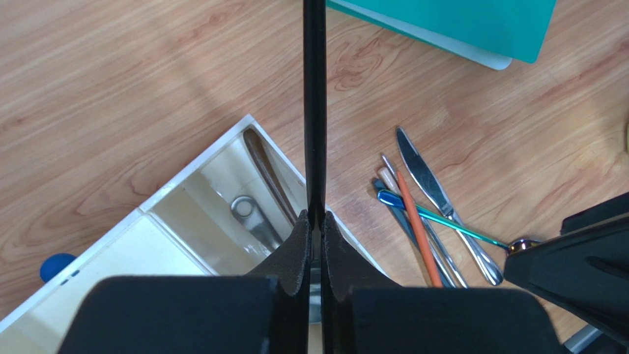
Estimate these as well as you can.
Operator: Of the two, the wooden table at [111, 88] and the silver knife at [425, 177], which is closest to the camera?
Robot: wooden table
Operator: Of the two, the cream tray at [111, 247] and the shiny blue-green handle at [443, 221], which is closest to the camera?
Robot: cream tray
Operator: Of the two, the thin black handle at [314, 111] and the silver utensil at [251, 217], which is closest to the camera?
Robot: thin black handle
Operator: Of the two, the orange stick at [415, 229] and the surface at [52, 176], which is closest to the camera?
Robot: surface at [52, 176]
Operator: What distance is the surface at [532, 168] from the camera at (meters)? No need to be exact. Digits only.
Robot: 0.30
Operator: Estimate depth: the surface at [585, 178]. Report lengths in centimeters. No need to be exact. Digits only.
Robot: 32
